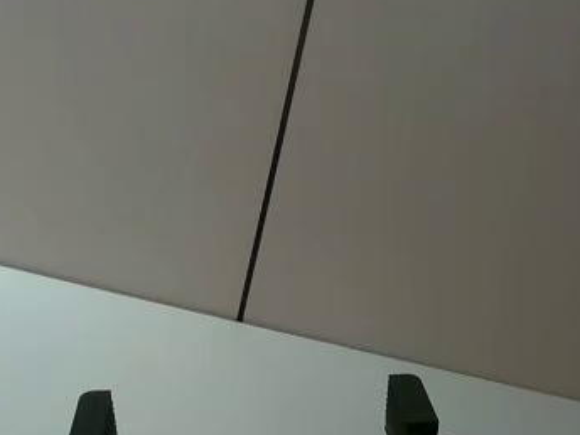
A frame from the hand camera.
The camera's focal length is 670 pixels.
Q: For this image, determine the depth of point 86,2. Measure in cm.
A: approx. 38.3cm
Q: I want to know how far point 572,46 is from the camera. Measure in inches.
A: approx. 14.2in
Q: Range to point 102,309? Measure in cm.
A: approx. 46.4cm
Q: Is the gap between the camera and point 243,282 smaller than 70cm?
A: yes
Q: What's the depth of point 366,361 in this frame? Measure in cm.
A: approx. 47.6cm
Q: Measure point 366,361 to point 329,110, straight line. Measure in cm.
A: approx. 18.6cm
